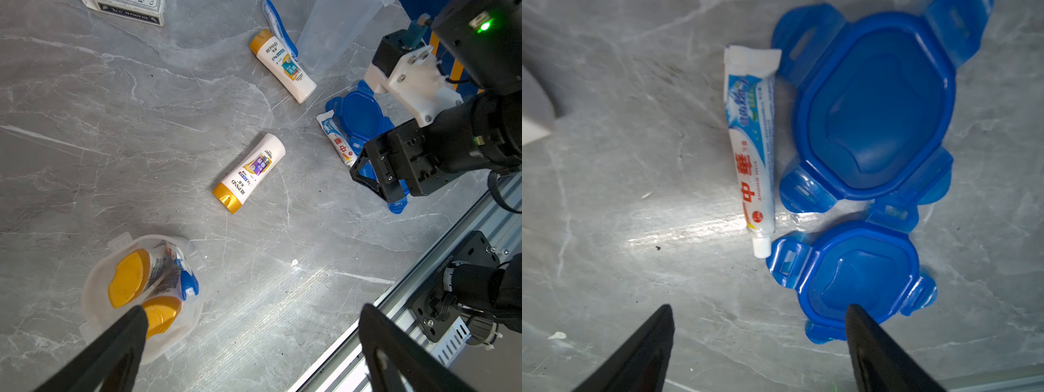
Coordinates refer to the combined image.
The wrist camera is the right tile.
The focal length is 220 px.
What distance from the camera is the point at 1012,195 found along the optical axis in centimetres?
16.4

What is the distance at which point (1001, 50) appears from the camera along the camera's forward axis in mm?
128

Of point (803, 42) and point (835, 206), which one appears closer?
point (803, 42)

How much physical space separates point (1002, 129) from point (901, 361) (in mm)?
147

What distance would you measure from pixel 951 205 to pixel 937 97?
7.3 cm

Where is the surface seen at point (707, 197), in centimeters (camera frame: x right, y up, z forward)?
(-4.6, 0.0, 13.0)

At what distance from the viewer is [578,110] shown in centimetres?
10.1

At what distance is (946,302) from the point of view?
0.641ft

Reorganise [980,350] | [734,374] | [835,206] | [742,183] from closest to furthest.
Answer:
[742,183]
[835,206]
[734,374]
[980,350]

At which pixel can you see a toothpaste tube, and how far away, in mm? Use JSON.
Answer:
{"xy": [753, 149], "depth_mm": 109}

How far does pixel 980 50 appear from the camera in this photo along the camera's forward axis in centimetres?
12.6

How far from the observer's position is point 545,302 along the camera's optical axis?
13.9 cm

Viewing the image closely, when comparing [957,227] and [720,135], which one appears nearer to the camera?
[720,135]

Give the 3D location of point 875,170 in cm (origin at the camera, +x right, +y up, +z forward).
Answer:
(5.1, 1.4, 13.0)

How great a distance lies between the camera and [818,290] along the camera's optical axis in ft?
0.521

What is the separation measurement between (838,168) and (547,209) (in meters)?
0.172

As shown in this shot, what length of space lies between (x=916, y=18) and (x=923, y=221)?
112 millimetres

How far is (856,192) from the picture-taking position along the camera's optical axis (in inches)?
5.17
